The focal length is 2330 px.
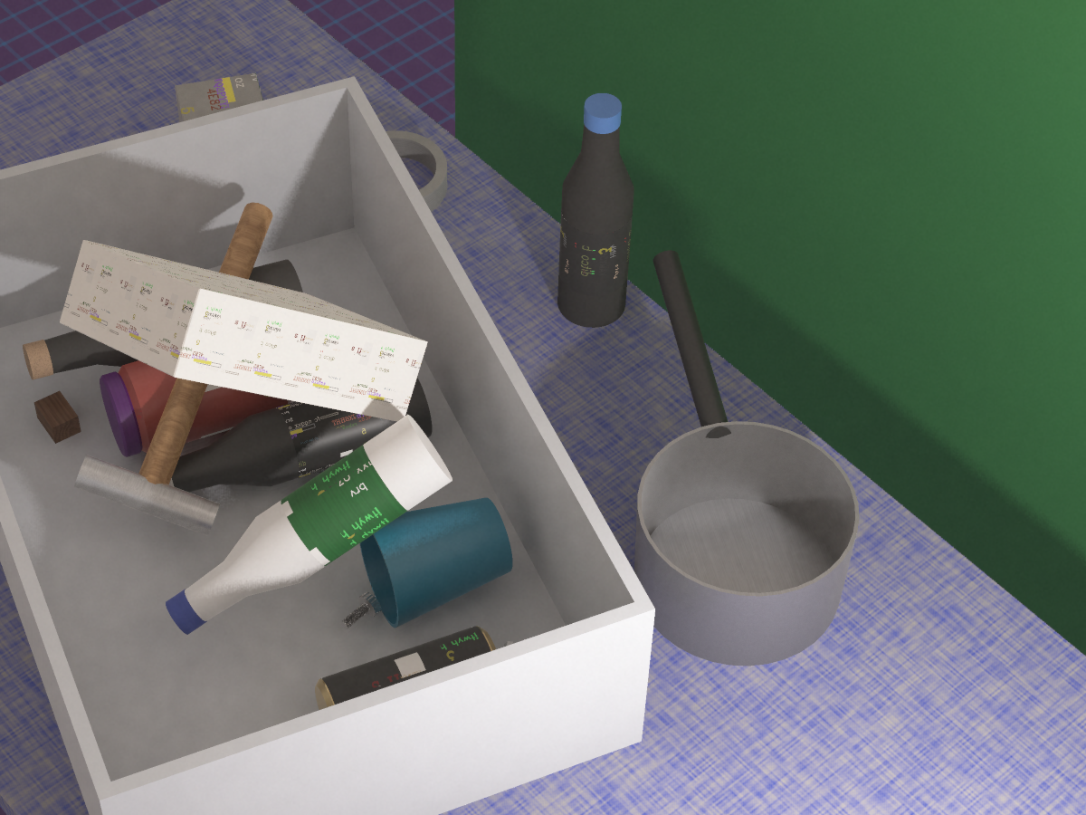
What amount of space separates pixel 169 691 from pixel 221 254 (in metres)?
0.450

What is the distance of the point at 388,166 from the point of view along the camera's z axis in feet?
6.290

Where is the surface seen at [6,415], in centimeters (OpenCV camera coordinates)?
(-44.7, 0.6, 194.5)

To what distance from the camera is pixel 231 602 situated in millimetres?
1751

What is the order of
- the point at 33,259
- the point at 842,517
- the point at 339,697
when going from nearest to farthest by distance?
the point at 339,697
the point at 842,517
the point at 33,259

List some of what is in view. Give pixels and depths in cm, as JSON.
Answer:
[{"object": "pot", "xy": [738, 522], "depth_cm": 188.9}, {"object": "hammer", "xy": [176, 420], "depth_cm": 184.5}]

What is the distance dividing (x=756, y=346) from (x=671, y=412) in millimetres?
550

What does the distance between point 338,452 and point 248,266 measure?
18.1 cm

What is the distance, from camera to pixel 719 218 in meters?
2.431

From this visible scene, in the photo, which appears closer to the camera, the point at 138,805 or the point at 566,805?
the point at 138,805

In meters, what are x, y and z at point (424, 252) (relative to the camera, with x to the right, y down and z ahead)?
(-0.096, -0.126, 1.889)

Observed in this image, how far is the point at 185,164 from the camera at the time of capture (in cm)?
196.0

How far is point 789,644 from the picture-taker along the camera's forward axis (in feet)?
5.881

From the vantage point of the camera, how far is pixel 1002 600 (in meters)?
1.849

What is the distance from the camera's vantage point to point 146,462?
71.91 inches

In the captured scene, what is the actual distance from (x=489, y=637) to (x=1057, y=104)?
66.6 centimetres

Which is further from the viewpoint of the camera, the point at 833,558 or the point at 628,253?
the point at 628,253

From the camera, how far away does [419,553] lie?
5.786 feet
